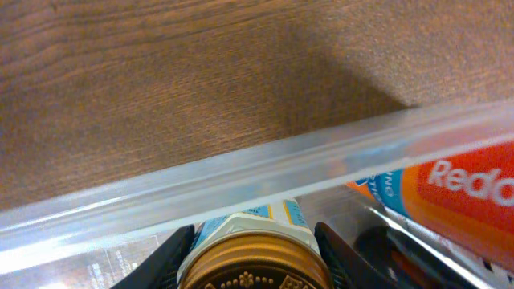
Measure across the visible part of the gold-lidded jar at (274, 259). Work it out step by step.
Real size: about 3.5 cm
Endpoints: (192, 259), (321, 259)
Size in the image = 321 - 192 = 129 px
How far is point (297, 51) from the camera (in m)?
0.140
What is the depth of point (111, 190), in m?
0.144
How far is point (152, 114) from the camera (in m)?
0.140
